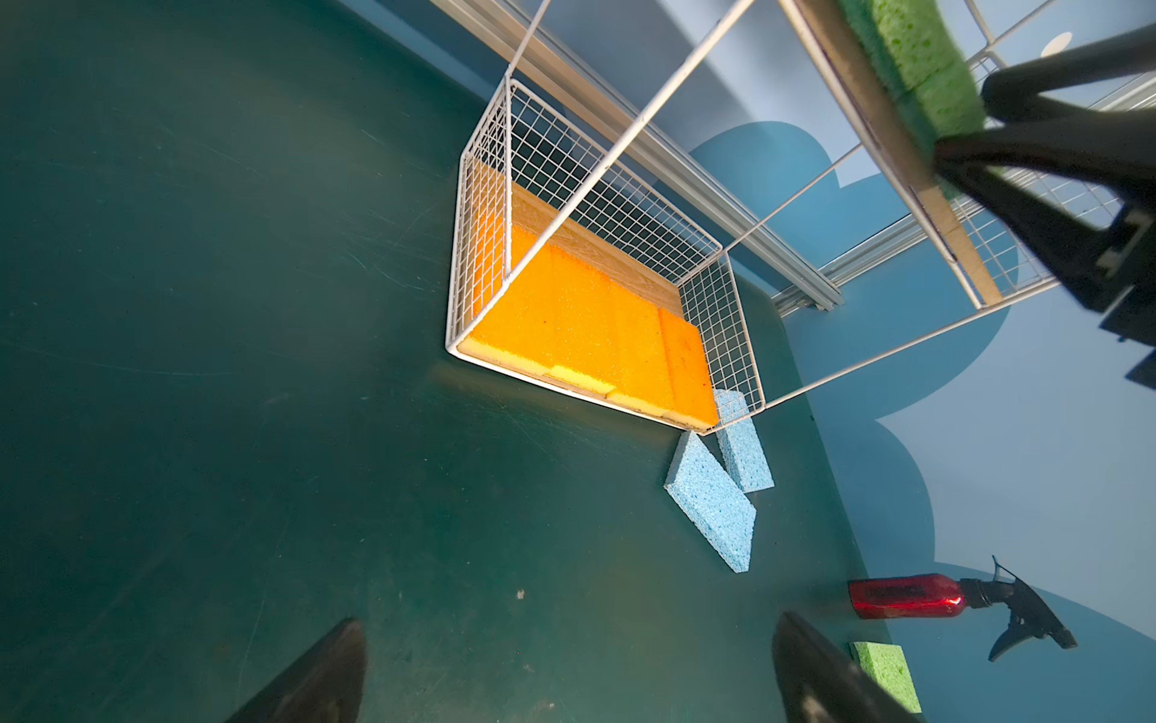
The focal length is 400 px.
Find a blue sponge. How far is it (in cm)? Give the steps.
Location: (700, 485)
Endpoints: (675, 454), (750, 549)
Size in pixels = √((750 - 675)² + (549 - 454)²) = 121 px
Physical size ≈ 12.3 cm
Distance = focal length × physical size / size in pixels = 400 × 12.3 / 121 = 40.7 cm
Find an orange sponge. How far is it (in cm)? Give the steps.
Location: (696, 413)
Endpoints: (686, 321), (691, 427)
Size in pixels = √((691 - 686)² + (427 - 321)²) = 106 px
Physical size ≈ 11.1 cm
Distance = focal length × physical size / size in pixels = 400 × 11.1 / 106 = 41.9 cm
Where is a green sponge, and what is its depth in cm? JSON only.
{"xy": [881, 658], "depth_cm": 50.0}
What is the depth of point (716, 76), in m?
0.440
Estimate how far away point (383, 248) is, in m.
0.278
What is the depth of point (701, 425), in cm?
40.9
